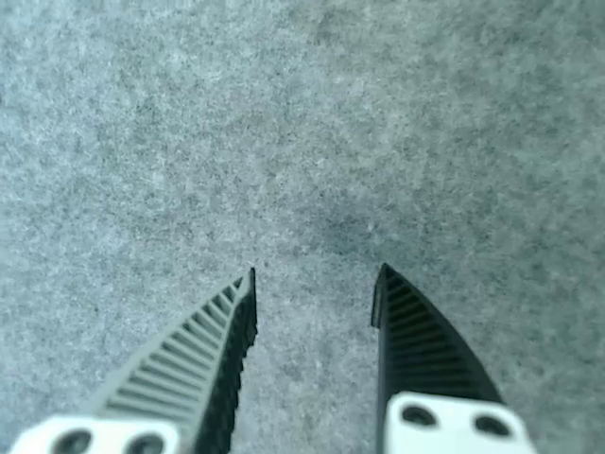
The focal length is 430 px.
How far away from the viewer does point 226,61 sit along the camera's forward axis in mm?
154

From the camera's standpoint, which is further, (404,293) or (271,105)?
(271,105)

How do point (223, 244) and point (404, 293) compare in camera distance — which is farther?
point (223, 244)

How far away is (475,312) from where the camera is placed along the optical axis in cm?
15.5

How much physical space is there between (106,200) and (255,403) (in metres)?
0.098

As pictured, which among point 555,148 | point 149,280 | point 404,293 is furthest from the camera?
point 149,280

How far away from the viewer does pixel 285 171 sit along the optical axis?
156 millimetres

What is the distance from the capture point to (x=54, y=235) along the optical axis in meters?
0.170

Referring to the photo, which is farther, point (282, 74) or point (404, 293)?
point (282, 74)

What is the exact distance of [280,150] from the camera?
155mm

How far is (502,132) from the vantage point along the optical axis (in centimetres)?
14.7

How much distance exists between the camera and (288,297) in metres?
0.162

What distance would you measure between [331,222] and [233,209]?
0.037 metres

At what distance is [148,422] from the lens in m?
0.072

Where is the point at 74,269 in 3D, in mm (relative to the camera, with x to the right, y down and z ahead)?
(-90, 16, 170)

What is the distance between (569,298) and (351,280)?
7.6cm

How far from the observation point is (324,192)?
0.155 meters

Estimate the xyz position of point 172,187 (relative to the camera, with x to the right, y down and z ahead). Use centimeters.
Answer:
(-4.9, -1.6, 16.2)

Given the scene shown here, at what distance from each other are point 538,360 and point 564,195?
0.195ft

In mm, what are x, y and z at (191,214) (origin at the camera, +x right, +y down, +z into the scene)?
(-42, -6, 163)

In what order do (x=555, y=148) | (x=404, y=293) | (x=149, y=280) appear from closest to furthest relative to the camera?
(x=404, y=293) → (x=555, y=148) → (x=149, y=280)

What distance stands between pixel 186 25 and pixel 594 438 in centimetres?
21.1

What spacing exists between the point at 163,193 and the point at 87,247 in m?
0.038
